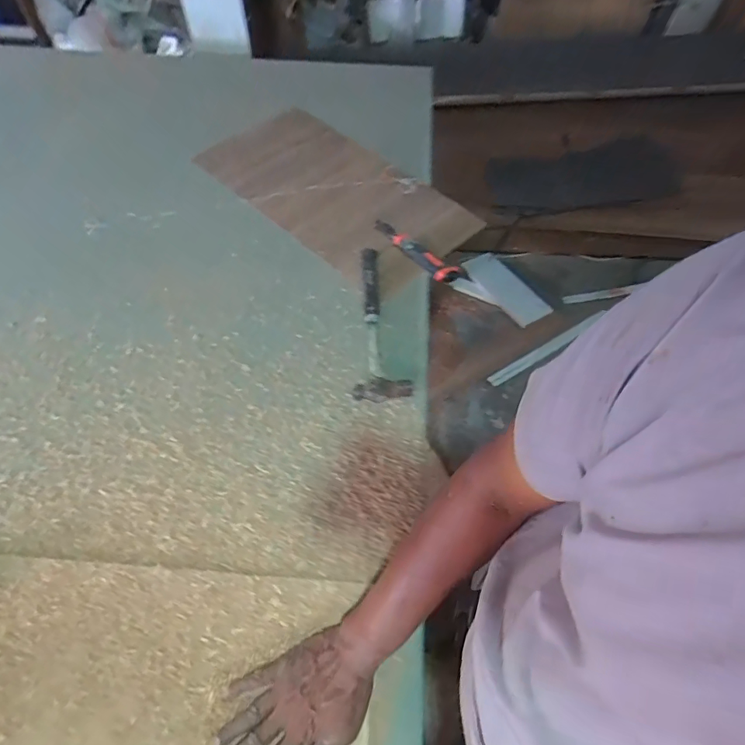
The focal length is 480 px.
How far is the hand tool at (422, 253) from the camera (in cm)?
86.0
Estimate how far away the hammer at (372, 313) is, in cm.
78.2
